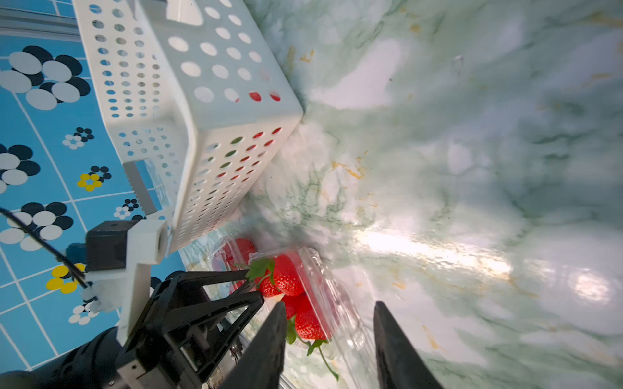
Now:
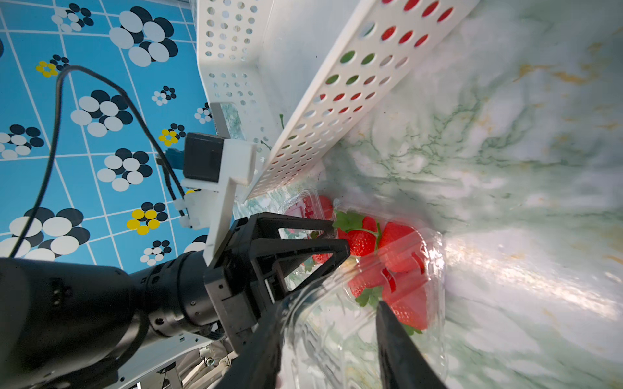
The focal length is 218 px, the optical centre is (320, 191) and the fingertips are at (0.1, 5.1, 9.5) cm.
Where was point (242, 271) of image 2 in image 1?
[159, 342]
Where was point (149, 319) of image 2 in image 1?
out of view
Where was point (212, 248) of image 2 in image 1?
[126, 329]
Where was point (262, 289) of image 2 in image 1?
[178, 356]
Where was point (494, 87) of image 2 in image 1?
[324, 172]
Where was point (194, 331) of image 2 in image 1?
out of view
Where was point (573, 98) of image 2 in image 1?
[357, 186]
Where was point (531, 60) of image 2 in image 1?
[335, 159]
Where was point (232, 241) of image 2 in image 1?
[149, 316]
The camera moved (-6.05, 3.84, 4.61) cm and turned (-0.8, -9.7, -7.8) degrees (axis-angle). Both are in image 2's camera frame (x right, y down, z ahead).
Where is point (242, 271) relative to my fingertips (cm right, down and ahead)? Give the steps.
Same point in image 1: (159, 342)
Lens distortion: small
With the camera's turn undone = (159, 342) rotated by (0.8, 9.7, 7.8) degrees = (195, 304)
Shift in x = 195 - 242 = -47 px
Pixels from centre = 195 - 320 = -125 px
Depth = (focal length * move right - pixels from centre * move ahead) / shift = (218 * (-6.05) - (-125) * 4.61) / (-47) = (-1318.9 - (-576.25)) / (-47) = -742.65 / (-47) = 15.8 cm
Right of the camera ≈ -5.7 cm
Down from the camera ≈ 5.4 cm
From the fingertips = (right, down, depth) - fingertips = (-5.7, 5.4, 15.8) - (0.1, 5.1, 9.5) = (-5.8, 0.3, 6.3) cm
Would the fingertips close on that exact spot? no
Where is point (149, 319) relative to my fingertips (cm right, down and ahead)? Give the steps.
Same point in image 1: out of view, so can't triangulate
Estimated depth ≈ 16.1 cm
Right of the camera ≈ -12.7 cm
Down from the camera ≈ 8.9 cm
From the fingertips = (right, down, depth) - fingertips = (-12.7, 8.9, 16.1) - (0.1, 5.1, 9.5) = (-12.8, 3.8, 6.6) cm
Would the fingertips close on that exact spot? no
